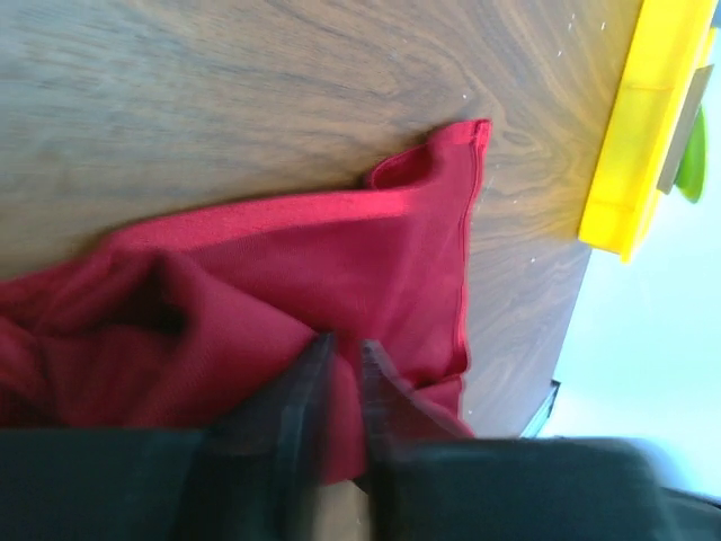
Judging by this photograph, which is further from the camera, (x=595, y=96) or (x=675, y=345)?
(x=675, y=345)

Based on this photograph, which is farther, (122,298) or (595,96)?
(595,96)

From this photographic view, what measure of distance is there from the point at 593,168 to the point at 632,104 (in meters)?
0.074

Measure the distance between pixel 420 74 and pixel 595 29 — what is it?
255mm

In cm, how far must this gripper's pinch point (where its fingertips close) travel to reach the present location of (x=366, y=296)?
2.4

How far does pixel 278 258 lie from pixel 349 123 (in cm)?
4.9

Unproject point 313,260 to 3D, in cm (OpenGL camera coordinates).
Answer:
(-1.7, 0.4, -14.0)

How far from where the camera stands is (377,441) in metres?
0.068

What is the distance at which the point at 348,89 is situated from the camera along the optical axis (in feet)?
0.440

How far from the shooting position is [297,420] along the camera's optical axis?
81 mm

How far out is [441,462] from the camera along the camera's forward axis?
32mm

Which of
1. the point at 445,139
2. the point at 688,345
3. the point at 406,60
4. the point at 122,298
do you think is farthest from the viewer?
the point at 688,345

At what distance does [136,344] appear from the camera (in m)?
0.096

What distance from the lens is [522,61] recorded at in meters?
0.236

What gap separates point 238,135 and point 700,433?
0.847 m

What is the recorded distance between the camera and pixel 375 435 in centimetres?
7.2

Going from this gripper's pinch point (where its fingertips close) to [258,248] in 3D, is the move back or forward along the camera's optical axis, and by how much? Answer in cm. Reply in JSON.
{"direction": "back", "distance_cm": 2.7}

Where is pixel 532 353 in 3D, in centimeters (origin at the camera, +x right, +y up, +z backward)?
(19.6, -9.4, -52.2)

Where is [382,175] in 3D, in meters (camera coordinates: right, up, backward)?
(0.005, 0.036, -0.159)

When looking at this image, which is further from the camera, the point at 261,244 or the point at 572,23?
the point at 572,23

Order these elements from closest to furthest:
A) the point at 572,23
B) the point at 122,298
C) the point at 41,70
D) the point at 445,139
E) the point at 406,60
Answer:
the point at 41,70
the point at 122,298
the point at 406,60
the point at 445,139
the point at 572,23

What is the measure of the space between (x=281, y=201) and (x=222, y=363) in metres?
0.046

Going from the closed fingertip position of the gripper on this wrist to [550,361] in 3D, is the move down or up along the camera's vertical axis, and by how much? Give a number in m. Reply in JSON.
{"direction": "down", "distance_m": 0.109}

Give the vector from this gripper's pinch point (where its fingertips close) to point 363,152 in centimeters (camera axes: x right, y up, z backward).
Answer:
(0.7, 6.6, -0.1)

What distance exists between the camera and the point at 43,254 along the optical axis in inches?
3.19

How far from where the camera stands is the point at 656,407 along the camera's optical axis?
0.712 metres

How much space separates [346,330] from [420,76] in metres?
0.098
